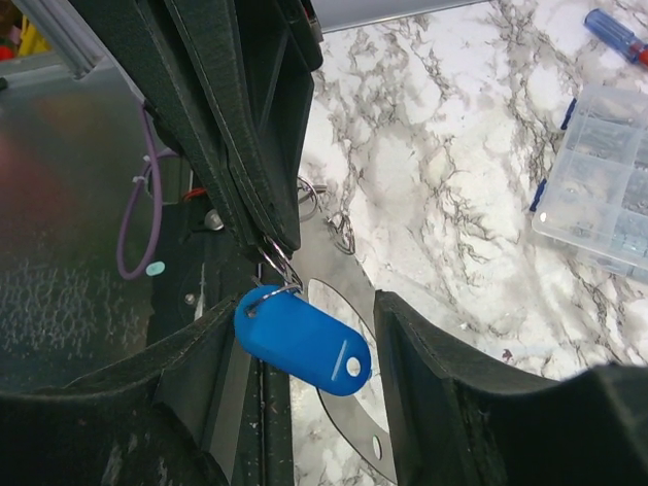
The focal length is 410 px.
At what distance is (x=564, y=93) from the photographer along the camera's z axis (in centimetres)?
50.0

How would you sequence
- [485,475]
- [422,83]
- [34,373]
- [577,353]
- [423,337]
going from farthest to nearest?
[422,83] → [34,373] → [577,353] → [423,337] → [485,475]

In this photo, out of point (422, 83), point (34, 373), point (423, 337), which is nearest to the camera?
point (423, 337)

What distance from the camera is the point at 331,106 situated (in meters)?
0.554

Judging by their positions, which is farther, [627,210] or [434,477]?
[627,210]

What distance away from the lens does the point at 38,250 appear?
1.706 feet

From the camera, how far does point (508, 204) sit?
442mm

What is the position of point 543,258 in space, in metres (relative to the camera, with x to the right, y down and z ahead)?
(0.224, 0.016, 0.407)

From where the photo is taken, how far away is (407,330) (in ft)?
0.323

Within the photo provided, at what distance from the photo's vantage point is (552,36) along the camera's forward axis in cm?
54.8

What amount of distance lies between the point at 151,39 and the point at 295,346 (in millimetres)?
96

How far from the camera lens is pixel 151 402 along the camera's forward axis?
0.215 feet

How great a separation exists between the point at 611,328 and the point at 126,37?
43.2 centimetres

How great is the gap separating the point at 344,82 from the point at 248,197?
49.8cm

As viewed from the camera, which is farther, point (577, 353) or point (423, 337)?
point (577, 353)

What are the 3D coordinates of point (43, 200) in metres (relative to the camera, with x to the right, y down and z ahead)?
(-0.390, -0.059, 0.561)

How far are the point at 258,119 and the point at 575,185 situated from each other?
383 mm

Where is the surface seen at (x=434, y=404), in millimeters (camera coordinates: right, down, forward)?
(18, 27, 66)

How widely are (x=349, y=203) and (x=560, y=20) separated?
1.344ft

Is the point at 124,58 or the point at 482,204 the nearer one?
the point at 124,58

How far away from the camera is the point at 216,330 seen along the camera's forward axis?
10.4 cm

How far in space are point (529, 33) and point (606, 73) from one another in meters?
0.119

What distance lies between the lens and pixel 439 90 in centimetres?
53.5
